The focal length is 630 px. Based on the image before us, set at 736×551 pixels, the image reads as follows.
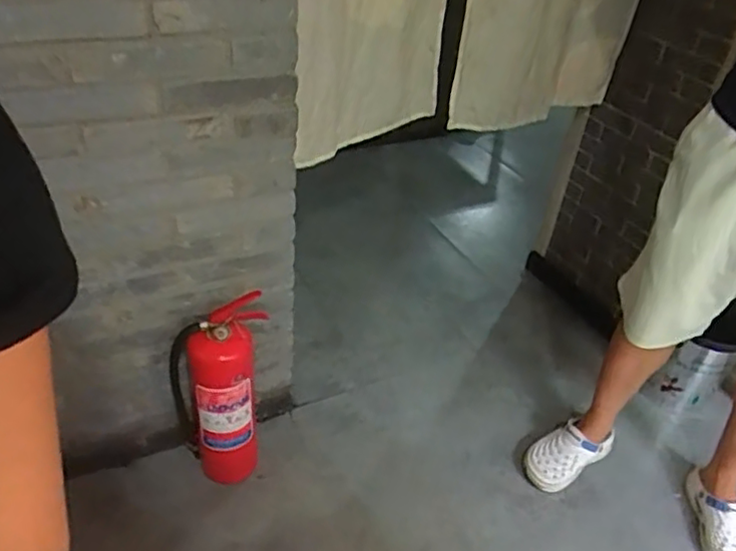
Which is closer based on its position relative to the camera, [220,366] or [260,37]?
[260,37]

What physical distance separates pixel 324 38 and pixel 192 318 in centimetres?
62.5

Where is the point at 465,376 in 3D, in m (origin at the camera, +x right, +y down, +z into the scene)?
(0.275, 0.284, 1.765)

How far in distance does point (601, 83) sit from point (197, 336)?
1404 millimetres

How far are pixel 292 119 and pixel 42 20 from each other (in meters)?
0.411

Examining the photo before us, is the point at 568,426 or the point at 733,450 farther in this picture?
the point at 568,426

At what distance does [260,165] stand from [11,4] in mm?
445

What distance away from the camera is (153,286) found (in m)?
1.229

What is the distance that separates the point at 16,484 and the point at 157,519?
1.070 m

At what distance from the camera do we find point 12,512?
0.377 metres

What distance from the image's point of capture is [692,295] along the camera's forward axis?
1122 millimetres

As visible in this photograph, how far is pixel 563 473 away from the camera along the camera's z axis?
4.920 feet

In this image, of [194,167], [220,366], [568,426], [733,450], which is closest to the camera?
[194,167]

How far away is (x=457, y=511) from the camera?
1420 mm

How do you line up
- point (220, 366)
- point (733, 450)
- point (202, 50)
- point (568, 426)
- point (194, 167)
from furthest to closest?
point (568, 426), point (733, 450), point (220, 366), point (194, 167), point (202, 50)

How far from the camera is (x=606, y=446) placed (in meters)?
1.599

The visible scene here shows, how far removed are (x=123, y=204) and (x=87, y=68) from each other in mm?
255

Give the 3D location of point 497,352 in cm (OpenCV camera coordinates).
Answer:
(39.0, 23.0, 188.2)

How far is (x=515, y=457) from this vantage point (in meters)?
1.563

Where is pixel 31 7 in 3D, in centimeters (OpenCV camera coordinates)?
(-46.3, -36.9, 86.3)

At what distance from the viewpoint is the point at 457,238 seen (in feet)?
7.924

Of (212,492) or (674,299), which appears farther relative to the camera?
(212,492)

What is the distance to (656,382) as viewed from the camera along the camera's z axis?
5.746 ft
